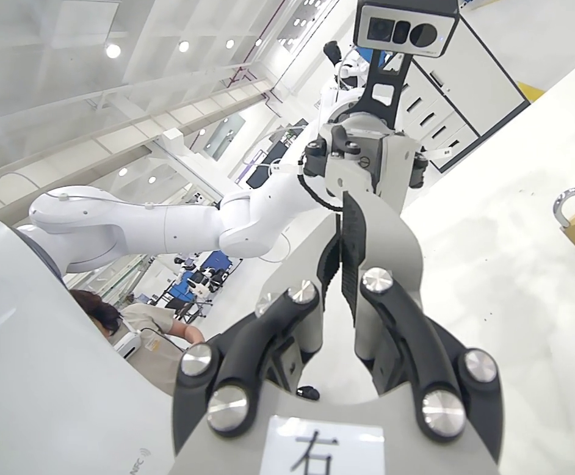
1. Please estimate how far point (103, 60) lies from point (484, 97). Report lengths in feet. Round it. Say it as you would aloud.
Fifteen feet
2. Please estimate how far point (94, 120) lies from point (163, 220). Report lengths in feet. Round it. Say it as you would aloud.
Sixteen feet
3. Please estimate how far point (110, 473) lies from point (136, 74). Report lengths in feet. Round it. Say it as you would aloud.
Eighteen feet
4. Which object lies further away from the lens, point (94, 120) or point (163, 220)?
Point (94, 120)
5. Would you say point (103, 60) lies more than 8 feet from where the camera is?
Yes
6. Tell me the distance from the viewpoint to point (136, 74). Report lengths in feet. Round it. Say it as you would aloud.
Fourteen feet
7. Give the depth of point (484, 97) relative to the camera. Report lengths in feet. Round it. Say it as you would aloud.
Six feet
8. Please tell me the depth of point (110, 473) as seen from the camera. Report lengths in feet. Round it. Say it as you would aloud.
One foot
